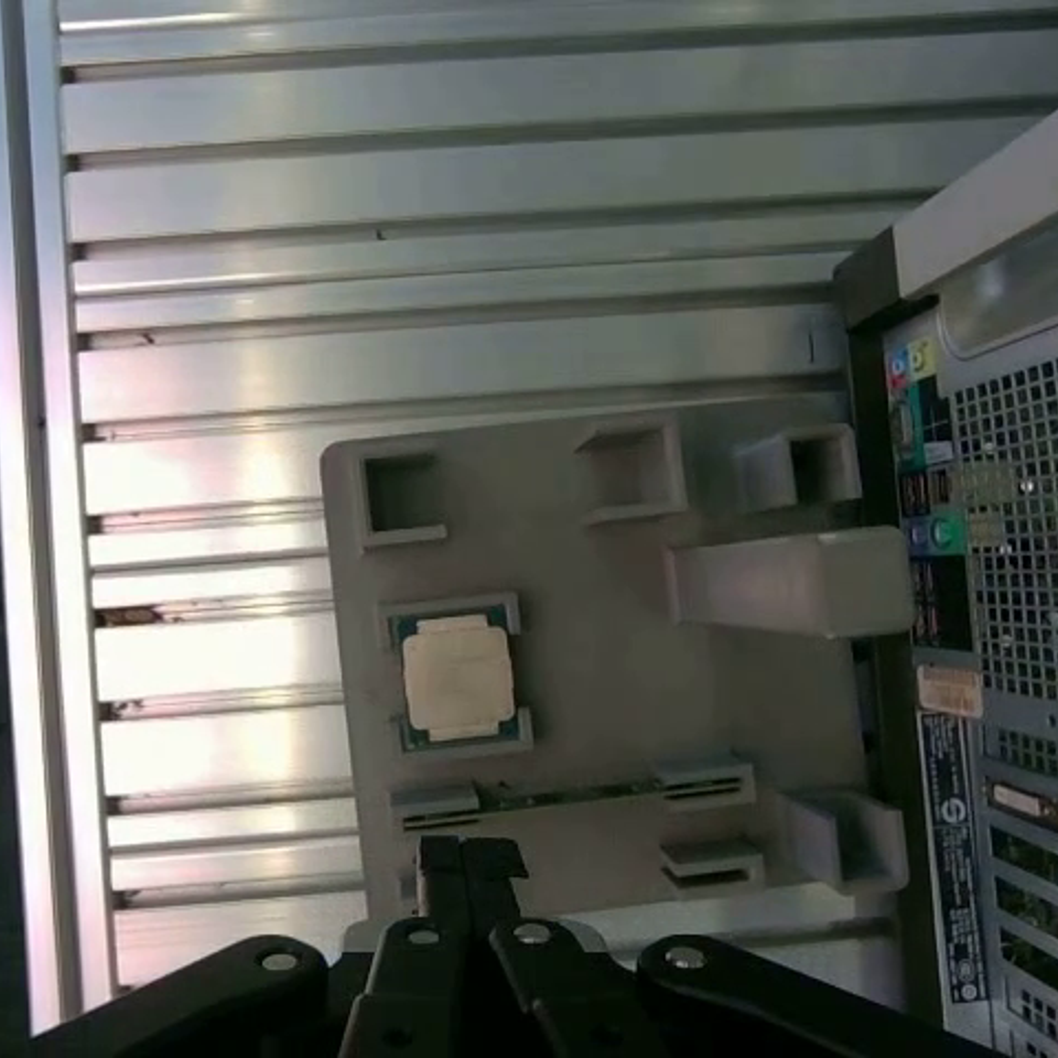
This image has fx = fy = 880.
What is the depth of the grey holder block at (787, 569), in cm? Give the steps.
Real span ~ 2.7 cm
Opposite edges: (784, 536), (794, 630)
Span in the image = sqrt((794 - 784)**2 + (630 - 536)**2) = 95 px
Distance from the camera = focal length * real span / span in the image = 880 * 2.7 / 95 = 25.0 cm
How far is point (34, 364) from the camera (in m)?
0.374
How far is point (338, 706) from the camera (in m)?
0.367
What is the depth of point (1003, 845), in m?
0.339
